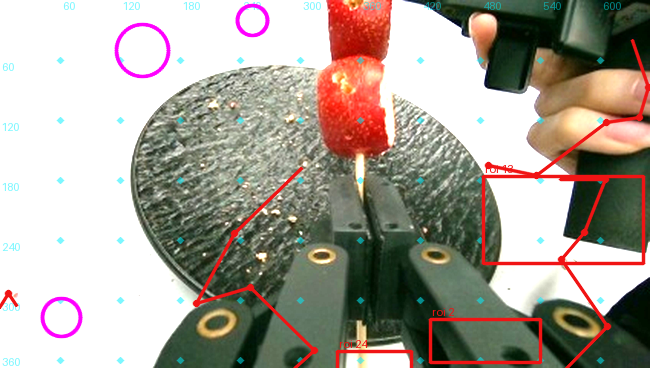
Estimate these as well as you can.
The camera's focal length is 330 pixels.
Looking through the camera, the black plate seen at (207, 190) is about 0.170 m away.
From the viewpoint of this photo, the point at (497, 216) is 0.194 m away.
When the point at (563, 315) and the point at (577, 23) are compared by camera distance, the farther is the point at (577, 23).
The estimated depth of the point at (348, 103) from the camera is 0.089 m.
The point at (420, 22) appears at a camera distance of 0.479 m.
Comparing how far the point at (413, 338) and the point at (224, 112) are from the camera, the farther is the point at (224, 112).
